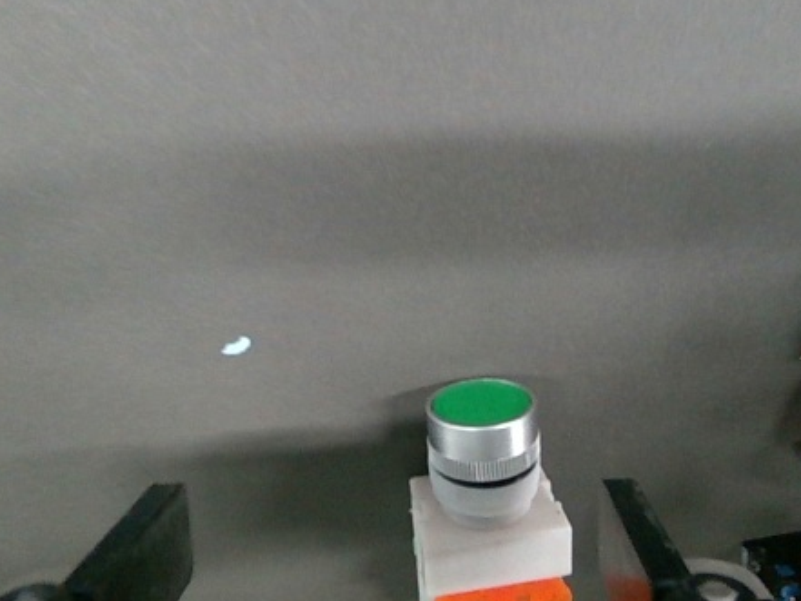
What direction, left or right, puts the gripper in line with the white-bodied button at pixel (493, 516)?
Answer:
Right.
